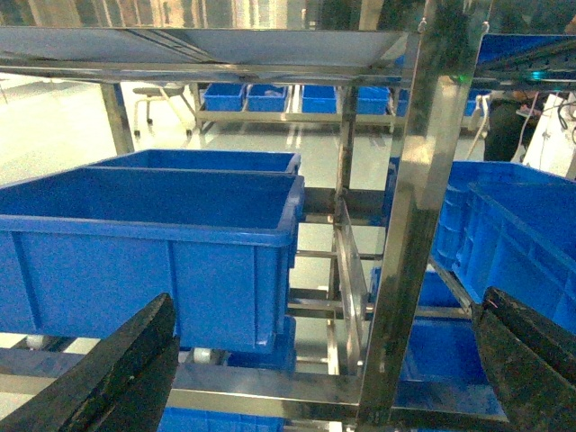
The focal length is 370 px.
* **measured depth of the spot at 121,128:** 103.3 cm
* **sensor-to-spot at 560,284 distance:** 37.2 cm
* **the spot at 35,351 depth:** 46.6 cm
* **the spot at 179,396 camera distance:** 42.1 cm
